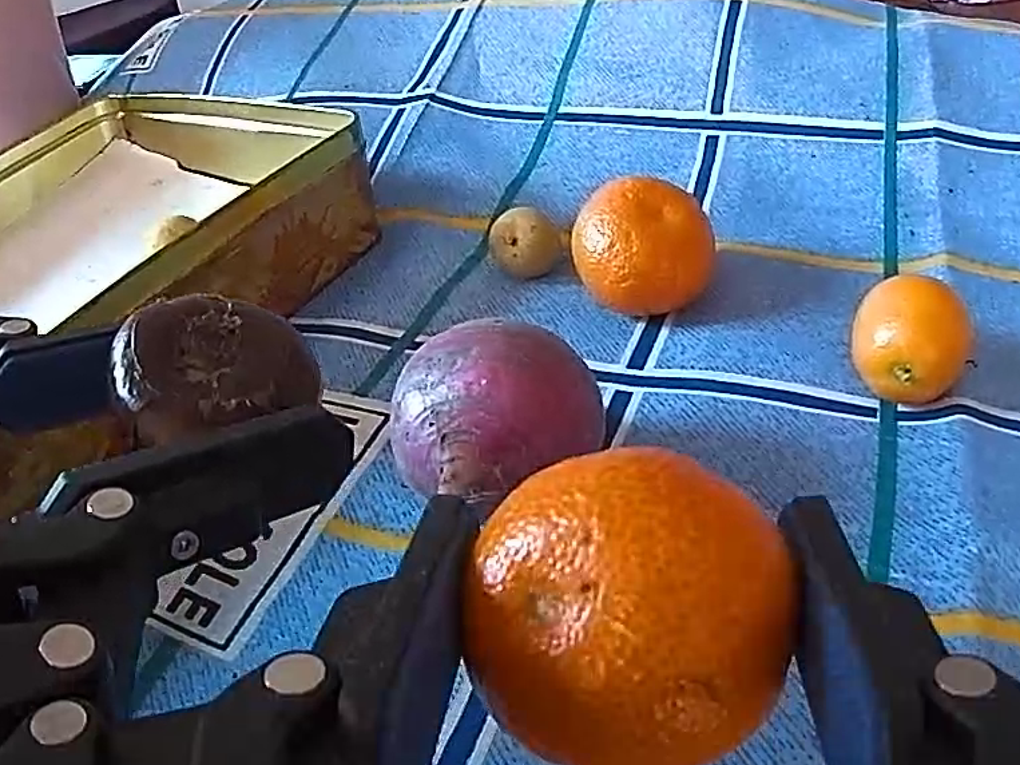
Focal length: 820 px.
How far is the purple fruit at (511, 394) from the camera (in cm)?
18.8
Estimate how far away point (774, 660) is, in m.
0.09
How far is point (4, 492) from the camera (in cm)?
17.4
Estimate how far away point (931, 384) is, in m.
0.22
